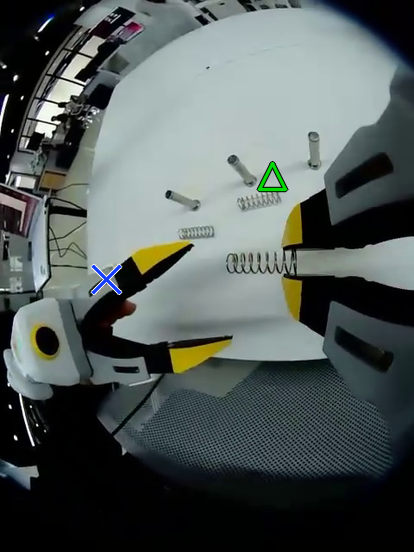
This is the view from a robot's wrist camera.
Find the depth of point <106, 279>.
~0.142 m

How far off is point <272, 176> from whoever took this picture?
~0.190 m

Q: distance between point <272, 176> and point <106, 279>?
~0.212 m

